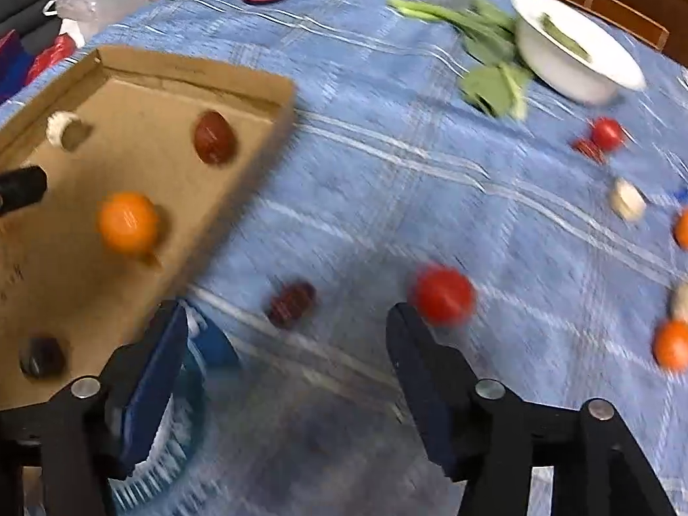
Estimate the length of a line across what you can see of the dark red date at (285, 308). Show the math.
Real size ≈ 2.7 cm
Edges: (271, 323), (310, 284)
Size in pixels = √((310 - 271)² + (323 - 284)²) = 55 px
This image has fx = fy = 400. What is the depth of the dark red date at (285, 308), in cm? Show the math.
Depth = focal length · real size / size in pixels = 400 · 2.7 / 55 = 19.6 cm
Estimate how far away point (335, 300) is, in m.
0.205
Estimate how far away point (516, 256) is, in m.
0.212
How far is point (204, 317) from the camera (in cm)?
20.4
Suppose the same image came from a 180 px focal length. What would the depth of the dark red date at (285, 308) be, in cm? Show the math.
Depth = focal length · real size / size in pixels = 180 · 2.7 / 55 = 8.8 cm
